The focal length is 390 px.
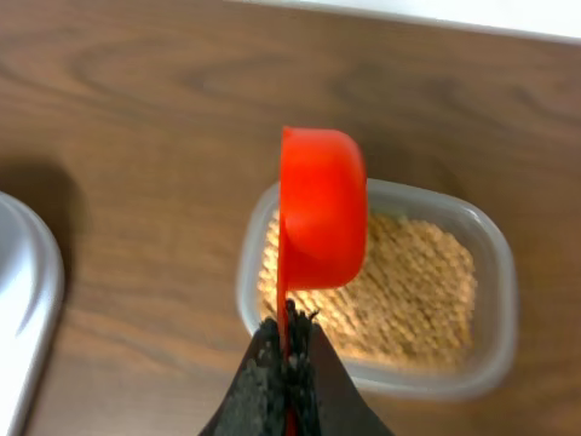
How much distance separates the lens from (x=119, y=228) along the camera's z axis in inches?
12.14

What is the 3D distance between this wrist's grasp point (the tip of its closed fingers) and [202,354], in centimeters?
20.9

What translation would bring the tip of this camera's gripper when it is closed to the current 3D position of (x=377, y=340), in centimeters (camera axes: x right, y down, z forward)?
(5.8, 4.3, 15.3)

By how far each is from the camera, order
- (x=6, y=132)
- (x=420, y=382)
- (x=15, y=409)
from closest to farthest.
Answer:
(x=420, y=382) < (x=15, y=409) < (x=6, y=132)

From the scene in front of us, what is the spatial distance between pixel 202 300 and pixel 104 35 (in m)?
0.271

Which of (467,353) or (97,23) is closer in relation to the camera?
(467,353)

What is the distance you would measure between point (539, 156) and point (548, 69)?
0.099 metres

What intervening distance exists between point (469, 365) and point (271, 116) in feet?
0.799

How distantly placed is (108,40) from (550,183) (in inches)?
16.66

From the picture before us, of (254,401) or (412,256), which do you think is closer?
(254,401)

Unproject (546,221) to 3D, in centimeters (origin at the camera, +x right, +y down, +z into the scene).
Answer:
(21.5, 0.3, 33.6)

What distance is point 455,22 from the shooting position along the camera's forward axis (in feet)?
1.300

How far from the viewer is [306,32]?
38.2 cm

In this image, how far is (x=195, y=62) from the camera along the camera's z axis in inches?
14.27

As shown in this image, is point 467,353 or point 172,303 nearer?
point 467,353

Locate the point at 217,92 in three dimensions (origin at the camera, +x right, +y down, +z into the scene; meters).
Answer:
(-0.067, -0.114, 0.354)

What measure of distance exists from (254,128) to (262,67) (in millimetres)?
66

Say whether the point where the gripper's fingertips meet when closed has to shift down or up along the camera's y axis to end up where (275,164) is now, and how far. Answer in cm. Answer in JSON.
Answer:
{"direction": "up", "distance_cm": 8.0}

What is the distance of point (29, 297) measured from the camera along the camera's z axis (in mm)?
254

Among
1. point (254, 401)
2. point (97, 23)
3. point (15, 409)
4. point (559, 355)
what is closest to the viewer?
point (254, 401)

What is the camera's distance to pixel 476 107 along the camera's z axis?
1.202 feet

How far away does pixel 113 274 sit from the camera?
29.7 cm

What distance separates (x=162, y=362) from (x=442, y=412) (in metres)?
0.203

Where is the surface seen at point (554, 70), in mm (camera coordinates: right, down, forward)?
(257, -143, 387)

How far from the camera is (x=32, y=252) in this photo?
0.858ft

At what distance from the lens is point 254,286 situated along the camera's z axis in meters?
0.235

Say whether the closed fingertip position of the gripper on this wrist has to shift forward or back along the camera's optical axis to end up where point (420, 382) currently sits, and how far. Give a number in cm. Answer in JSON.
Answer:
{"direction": "forward", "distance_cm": 12.8}
